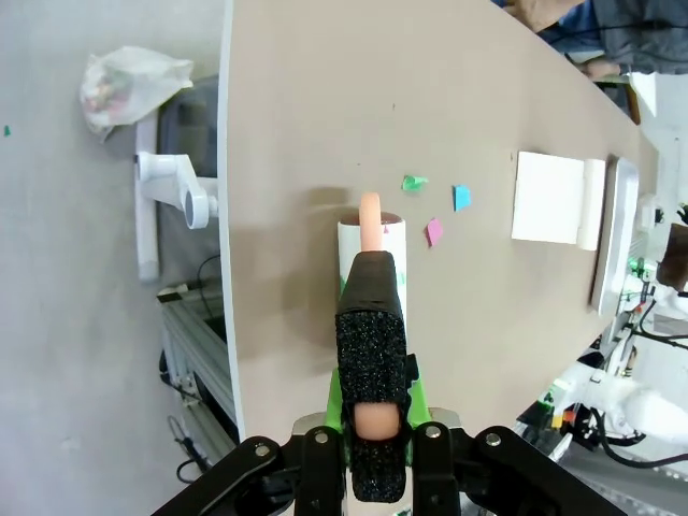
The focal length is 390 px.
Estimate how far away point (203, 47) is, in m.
0.92
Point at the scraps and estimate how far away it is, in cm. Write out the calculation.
Location: (435, 230)
Endpoints: (433, 219), (433, 246)
Apparent size = 246 − 219 = 27 px
Physical size ≈ 2.4 cm
Distance = focal length × physical size ÷ apparent size = 390 × 2.4 ÷ 27 = 34.7 cm
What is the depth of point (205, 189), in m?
0.37
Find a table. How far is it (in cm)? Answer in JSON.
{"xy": [324, 108], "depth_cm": 24.3}
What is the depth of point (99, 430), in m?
0.95
